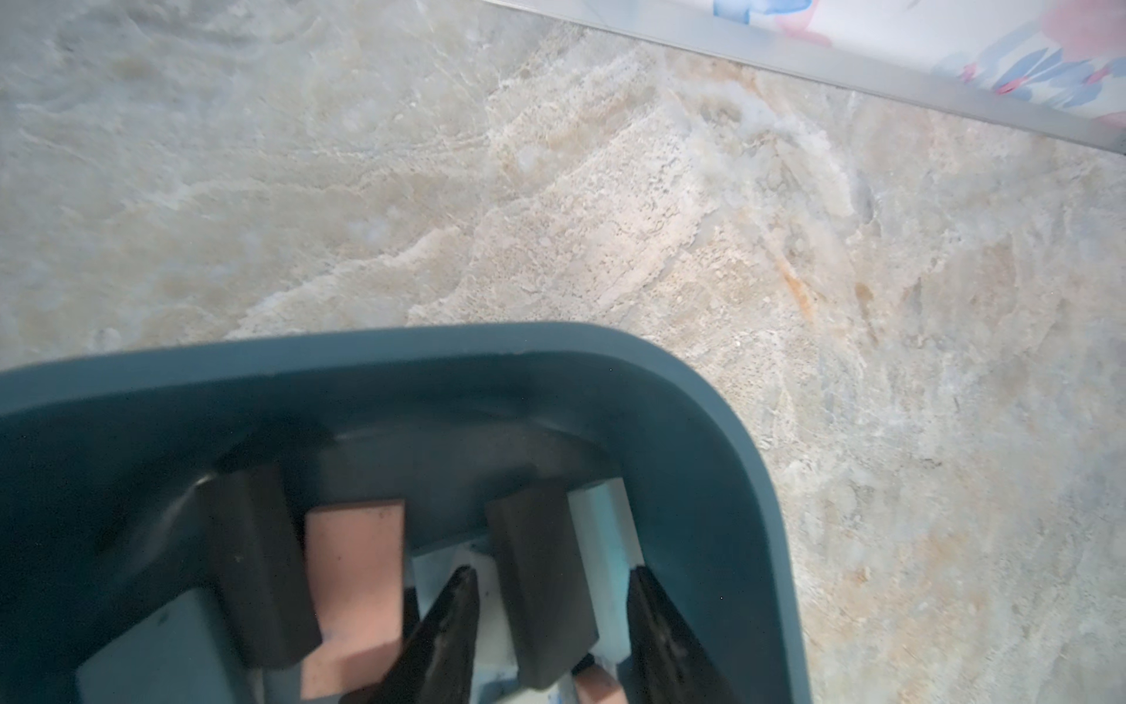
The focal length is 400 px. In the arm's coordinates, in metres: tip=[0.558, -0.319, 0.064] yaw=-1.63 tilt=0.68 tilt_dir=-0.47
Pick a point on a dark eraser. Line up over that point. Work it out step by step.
Dark eraser: pixel (543, 622)
Spot straight below the gripper: (539, 560)
Offset right in the image: about 0.002 m
Offset up in the image: about -0.015 m
Image right, in the arm's axes = (cos(yaw), sin(yaw)) = (cos(-1.63), sin(-1.63)) = (-0.059, -0.998)
Image up, in the arm's axes = (-sin(yaw), cos(yaw)) = (0.998, -0.059)
Move = offset right * image right + offset up * image up = 0.002 * (-0.059, -0.998) + (-0.015) * (0.998, -0.059) = (-0.015, -0.001) m
Target = tip + move = (0.558, -0.319) + (-0.015, -0.001) = (0.543, -0.320) m
Length of the move = sqrt((-0.015)^2 + (-0.001)^2) = 0.015 m
Lined up to begin with (within 0.02 m)? 0.015 < 0.02, so yes
